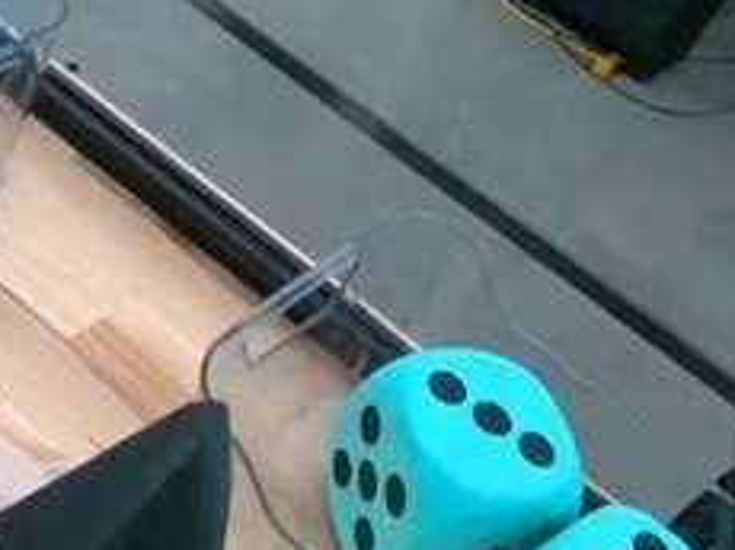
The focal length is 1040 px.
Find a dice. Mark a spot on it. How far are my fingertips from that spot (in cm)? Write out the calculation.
Where the fingertips would meet: at (496, 446), depth ≈ 10.9 cm
Dice: at (455, 458), depth ≈ 39.7 cm
Ahead = object depth − fingertip depth = 39.7 − 10.9 = 28.8 cm
Right of the fingertips ≈ 1.2 cm
Down from the fingertips ≈ 5.4 cm
Distance = √(ahead² + right² + down²) = √(28.8² + 1.2² + 5.4²) = 29.3 cm
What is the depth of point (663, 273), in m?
2.297
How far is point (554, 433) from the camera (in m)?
0.427
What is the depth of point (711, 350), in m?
2.164
